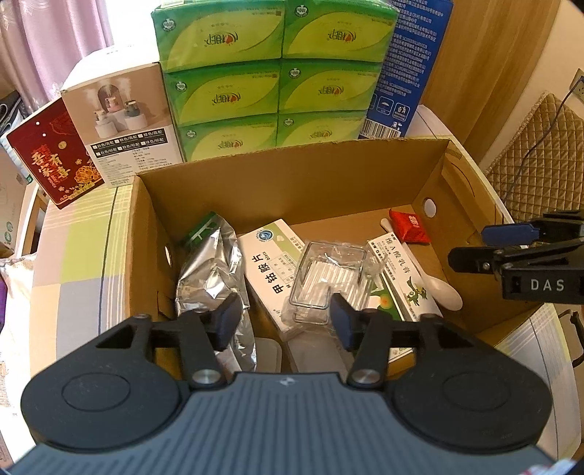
### Which one's nearer, pixel (143, 444) or pixel (341, 267)?
pixel (143, 444)

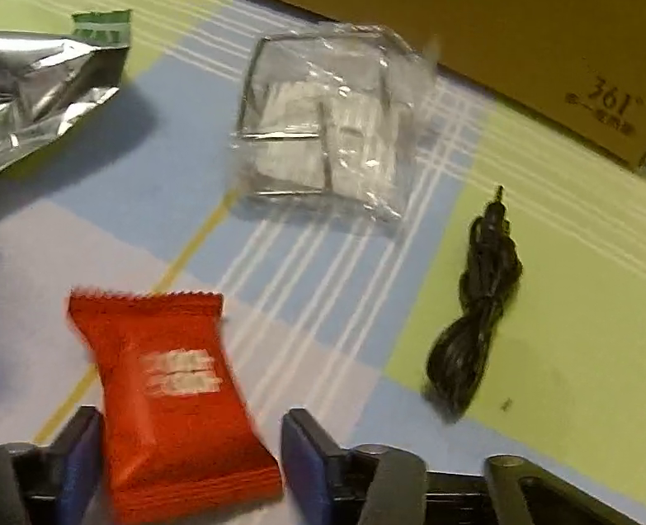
### Which one's nearer, pixel (22, 266) or pixel (193, 33)?
pixel (22, 266)

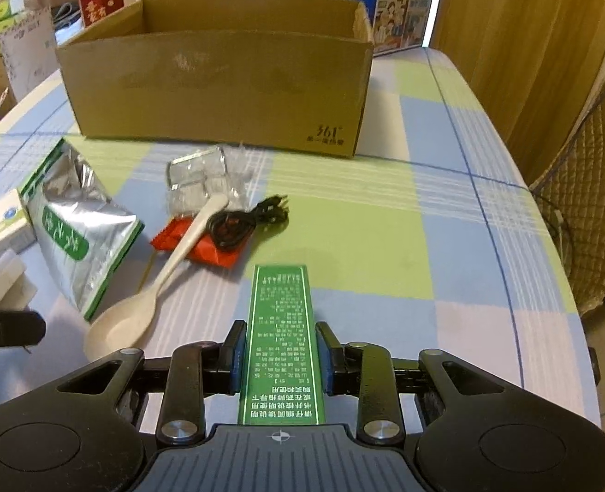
### Which one's nearer, pixel (12, 200) or pixel (534, 99)?
pixel (12, 200)

